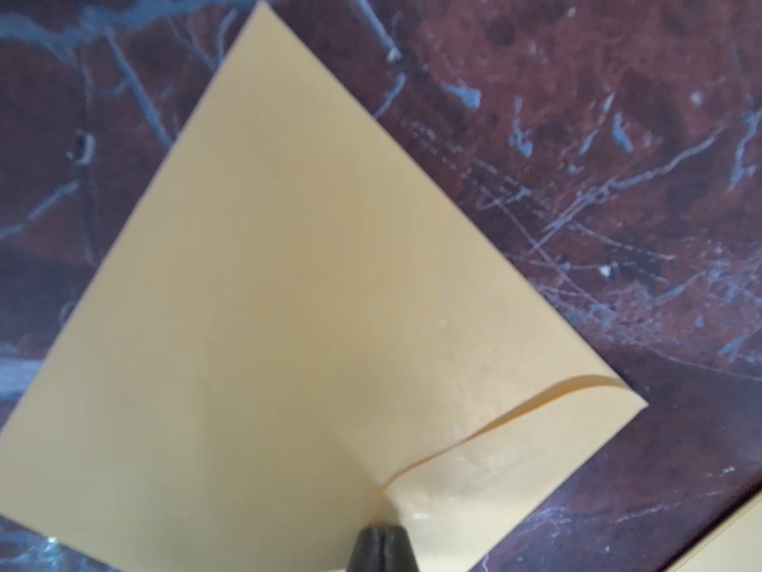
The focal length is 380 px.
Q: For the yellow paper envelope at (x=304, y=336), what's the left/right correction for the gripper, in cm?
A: Left by 1.6 cm.
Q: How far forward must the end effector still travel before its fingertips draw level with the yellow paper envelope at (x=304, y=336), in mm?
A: ~7 mm.
